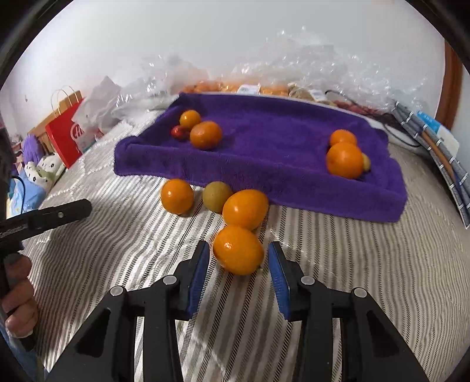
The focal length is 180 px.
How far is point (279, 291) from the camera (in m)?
0.082
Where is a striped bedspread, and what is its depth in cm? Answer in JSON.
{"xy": [117, 235], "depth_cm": 14.8}
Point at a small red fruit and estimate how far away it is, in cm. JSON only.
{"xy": [178, 131], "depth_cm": 23.4}
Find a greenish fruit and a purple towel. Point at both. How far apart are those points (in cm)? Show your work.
Greenish fruit: pixel (216, 196), depth ≈ 15.1 cm
Purple towel: pixel (264, 146), depth ≈ 22.6 cm
Gap in the image plane ≈ 8.4 cm
Depth gap = 22.6 − 15.1 = 7.5 cm
Total distance = √(gap in the image plane² + depth gap²) = √(8.4² + 7.5²) = 11.3 cm
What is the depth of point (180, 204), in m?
0.147
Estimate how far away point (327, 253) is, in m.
0.130
